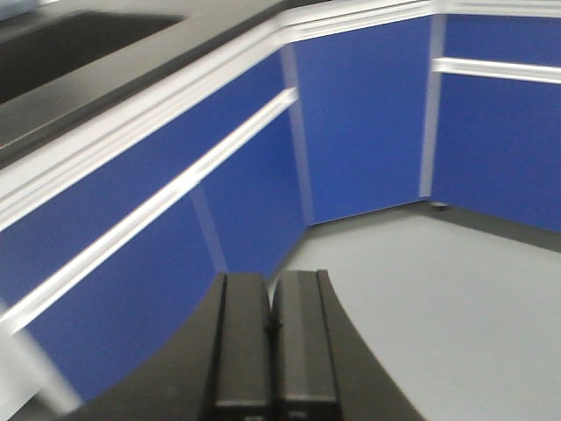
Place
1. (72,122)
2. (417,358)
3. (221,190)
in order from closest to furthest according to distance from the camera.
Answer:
1. (72,122)
2. (221,190)
3. (417,358)

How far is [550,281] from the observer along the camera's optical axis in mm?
1113

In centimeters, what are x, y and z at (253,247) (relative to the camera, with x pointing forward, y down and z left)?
(107.0, 14.0, 4.3)

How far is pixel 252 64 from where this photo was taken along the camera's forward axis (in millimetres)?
922

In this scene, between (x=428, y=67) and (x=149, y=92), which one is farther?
(x=428, y=67)

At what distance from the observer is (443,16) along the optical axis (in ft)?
3.434

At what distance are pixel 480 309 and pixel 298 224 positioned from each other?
517 mm

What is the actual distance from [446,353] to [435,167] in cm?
54.2

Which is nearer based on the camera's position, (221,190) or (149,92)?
(149,92)

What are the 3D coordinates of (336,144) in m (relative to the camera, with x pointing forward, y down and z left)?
(1.222, -0.133, -0.184)

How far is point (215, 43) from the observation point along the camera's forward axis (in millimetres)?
806

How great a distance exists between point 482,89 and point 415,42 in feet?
0.674

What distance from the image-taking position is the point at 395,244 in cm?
130.0

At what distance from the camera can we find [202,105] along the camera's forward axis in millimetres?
811

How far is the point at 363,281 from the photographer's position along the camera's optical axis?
3.973ft

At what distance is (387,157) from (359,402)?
4.183ft

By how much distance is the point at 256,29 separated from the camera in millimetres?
915

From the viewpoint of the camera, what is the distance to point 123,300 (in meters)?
0.731

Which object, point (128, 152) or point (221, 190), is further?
point (221, 190)

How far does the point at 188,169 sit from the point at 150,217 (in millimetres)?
117

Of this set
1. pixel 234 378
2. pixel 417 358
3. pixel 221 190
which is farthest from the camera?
pixel 417 358

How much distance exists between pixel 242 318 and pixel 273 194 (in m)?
1.004

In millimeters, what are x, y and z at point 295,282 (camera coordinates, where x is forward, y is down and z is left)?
(108, 23, -6)
